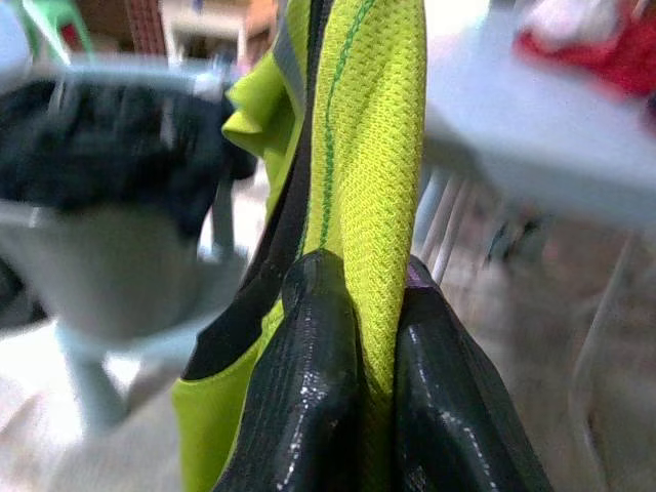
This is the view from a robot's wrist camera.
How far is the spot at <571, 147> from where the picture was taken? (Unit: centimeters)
34.7 centimeters
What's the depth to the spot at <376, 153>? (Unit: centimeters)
7.0 centimeters
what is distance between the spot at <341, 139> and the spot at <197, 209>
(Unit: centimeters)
50.8 centimeters
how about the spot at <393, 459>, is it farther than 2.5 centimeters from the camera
Yep
